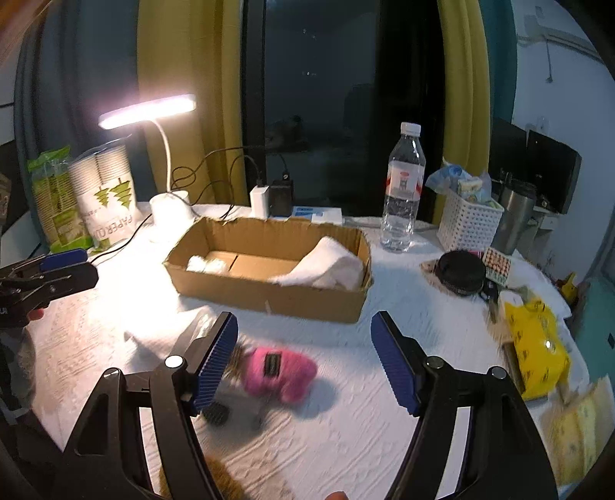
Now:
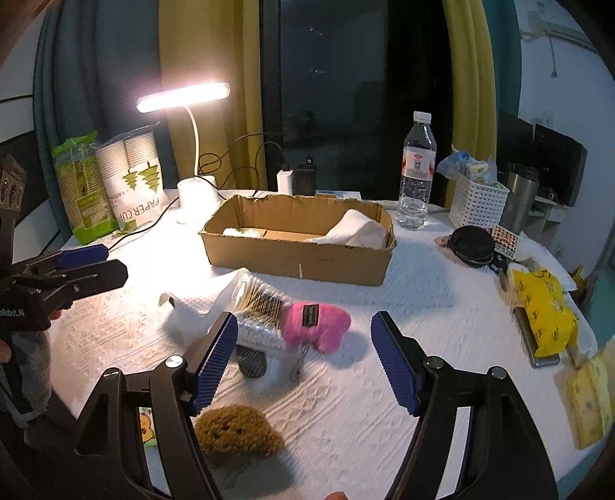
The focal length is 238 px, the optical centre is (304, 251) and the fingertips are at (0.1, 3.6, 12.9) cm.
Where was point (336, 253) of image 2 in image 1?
[303, 294]
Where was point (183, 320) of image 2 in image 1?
[146, 361]
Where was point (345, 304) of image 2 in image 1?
[314, 346]
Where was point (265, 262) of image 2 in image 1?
[230, 296]
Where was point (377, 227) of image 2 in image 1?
[353, 261]
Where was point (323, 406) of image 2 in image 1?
[285, 457]
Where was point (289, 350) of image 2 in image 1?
[250, 399]
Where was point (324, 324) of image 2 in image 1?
[287, 375]
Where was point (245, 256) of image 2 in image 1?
[209, 289]
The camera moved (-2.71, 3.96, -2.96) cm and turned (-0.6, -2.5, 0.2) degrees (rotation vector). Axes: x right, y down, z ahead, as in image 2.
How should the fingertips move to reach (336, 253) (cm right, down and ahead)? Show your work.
In image 1: (303, 294)
Lens distortion: small
Corrected for the turn = (303, 294) rotated by (0.6, 2.5, -0.2) degrees = (314, 291)
Disparity in y = 291 - 253 = 38 px
Pixels from centre = 291 - 251 = 40 px
Depth = (focal length * move down - pixels from centre * move ahead) / disparity = (238 * 3.96 - 40 * (-2.96)) / 38 = (942.48 - (-118.4)) / 38 = 1060.88 / 38 = 27.9 cm
Right of the camera = (x - centre x) * depth / focal length = (336 - 304) * 27.9 / 238 = 3.8 cm
Down from the camera = (y - centre y) * depth / focal length = (253 - 251) * 27.9 / 238 = 0.2 cm
From the fingertips = (right, down, depth) - fingertips = (3.8, 0.2, 27.9) - (0.1, 3.6, 12.9) = (3.7, -3.4, 15.0) cm
Between the fingers? no
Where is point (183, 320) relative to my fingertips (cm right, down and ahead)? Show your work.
In image 1: (146, 361)
Lens distortion: too large to triangulate
Depth by eye ~ 23.2 cm
Right of the camera ~ -13.4 cm
Down from the camera ~ 7.7 cm
From the fingertips = (right, down, depth) - fingertips = (-13.4, 7.7, 23.2) - (0.1, 3.6, 12.9) = (-13.5, 4.1, 10.3) cm
Between the fingers? no
